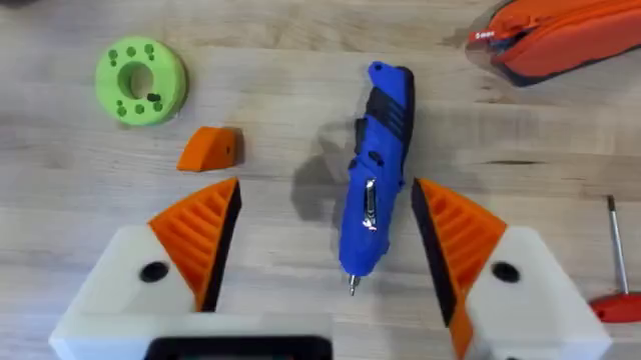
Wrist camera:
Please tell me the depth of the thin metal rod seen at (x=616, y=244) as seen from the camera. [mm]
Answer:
369 millimetres
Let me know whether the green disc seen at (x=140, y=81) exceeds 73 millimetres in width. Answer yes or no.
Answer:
yes
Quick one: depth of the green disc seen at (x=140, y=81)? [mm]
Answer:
385 millimetres
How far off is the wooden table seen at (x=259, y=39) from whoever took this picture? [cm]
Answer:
37.7 centimetres
